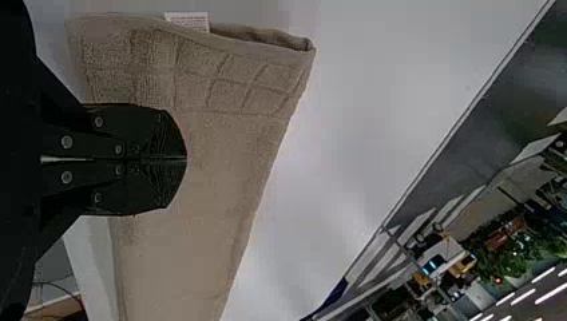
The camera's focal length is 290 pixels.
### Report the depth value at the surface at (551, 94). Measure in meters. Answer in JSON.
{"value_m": 3.87}

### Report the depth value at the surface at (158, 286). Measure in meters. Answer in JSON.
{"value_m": 0.36}

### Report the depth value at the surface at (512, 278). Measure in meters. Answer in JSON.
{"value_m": 8.77}

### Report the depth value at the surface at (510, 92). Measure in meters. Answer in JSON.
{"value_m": 3.05}

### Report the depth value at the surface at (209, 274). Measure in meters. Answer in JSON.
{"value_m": 0.41}

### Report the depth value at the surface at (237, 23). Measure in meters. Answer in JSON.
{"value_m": 0.20}

